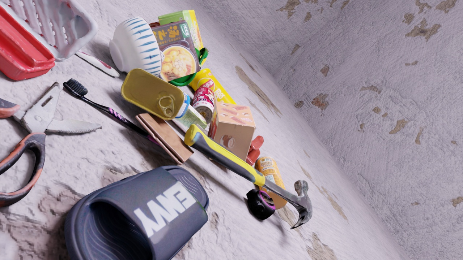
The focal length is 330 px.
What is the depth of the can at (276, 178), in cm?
78.6
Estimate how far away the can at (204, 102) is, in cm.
79.9
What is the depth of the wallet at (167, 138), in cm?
54.4
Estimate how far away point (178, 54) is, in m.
0.684
